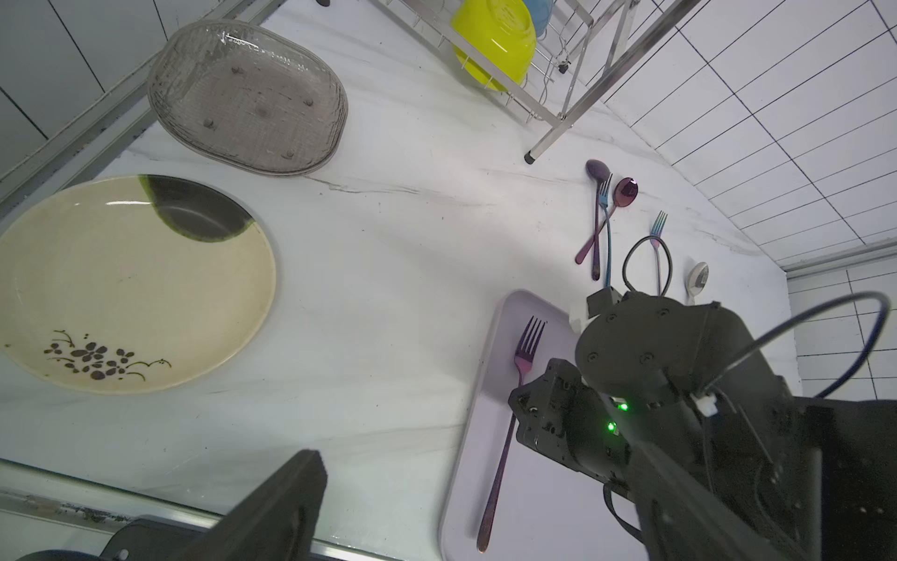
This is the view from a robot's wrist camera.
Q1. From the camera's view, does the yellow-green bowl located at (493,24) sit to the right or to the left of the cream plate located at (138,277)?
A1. Right

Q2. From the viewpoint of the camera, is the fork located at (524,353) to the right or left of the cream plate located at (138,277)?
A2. Right

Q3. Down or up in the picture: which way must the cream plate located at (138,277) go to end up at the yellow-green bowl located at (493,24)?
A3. Up

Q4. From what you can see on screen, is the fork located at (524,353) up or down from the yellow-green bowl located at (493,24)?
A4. Down

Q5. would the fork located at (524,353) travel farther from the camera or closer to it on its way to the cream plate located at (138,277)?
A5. Closer

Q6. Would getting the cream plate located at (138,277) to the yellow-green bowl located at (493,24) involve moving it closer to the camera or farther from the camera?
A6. Farther

